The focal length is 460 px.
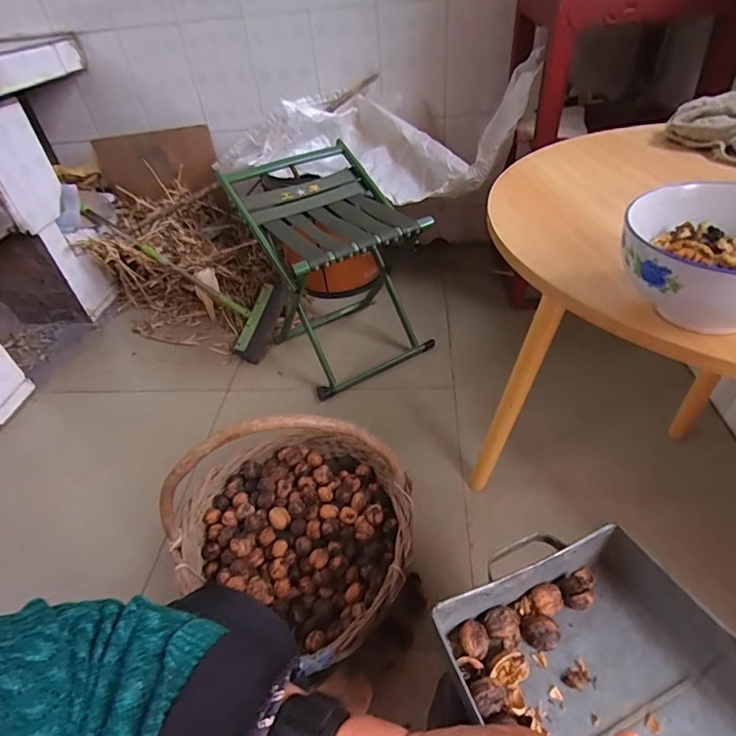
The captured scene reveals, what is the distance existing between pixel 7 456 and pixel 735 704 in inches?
60.68

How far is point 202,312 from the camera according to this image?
1615mm

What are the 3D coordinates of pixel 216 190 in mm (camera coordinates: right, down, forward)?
(-539, -634, 1647)

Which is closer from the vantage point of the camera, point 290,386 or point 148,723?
point 148,723

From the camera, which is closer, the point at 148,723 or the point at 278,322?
the point at 148,723

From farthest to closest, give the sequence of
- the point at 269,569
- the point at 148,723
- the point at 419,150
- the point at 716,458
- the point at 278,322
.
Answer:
the point at 278,322, the point at 419,150, the point at 716,458, the point at 269,569, the point at 148,723

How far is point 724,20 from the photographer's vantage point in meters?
0.995

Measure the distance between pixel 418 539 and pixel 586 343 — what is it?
617mm

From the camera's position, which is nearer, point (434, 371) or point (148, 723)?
point (148, 723)

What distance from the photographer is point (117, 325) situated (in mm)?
1640

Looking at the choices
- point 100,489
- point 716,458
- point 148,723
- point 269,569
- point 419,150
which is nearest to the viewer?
point 148,723

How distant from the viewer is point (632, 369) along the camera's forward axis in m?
1.061

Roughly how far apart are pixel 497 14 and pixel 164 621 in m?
1.695

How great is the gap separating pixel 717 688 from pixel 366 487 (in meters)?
0.544

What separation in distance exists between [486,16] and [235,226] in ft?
3.421

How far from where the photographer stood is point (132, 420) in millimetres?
1274

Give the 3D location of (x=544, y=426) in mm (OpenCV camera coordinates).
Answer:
(396, 131, 1033)

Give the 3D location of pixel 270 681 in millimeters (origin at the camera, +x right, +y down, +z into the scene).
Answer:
(-56, 179, 264)

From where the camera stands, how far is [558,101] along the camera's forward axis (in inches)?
43.38

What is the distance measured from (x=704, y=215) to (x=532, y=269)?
0.438ft

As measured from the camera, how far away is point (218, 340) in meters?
1.488

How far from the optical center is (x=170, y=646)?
0.902 feet

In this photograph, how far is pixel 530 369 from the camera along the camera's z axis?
0.714 metres
